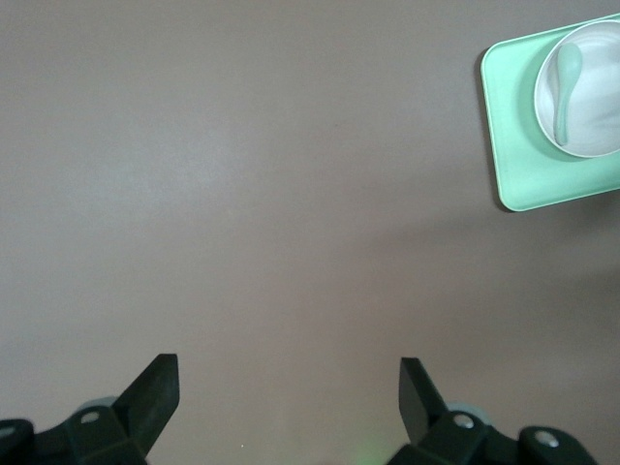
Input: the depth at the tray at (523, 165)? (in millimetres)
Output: Its depth is about 607 millimetres.
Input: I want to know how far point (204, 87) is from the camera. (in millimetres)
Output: Approximately 582 millimetres.
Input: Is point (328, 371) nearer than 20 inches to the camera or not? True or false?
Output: False
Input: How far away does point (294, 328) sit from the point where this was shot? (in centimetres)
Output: Point (294, 328) sits about 64.9 centimetres away.
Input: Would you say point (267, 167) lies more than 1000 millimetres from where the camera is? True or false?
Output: False
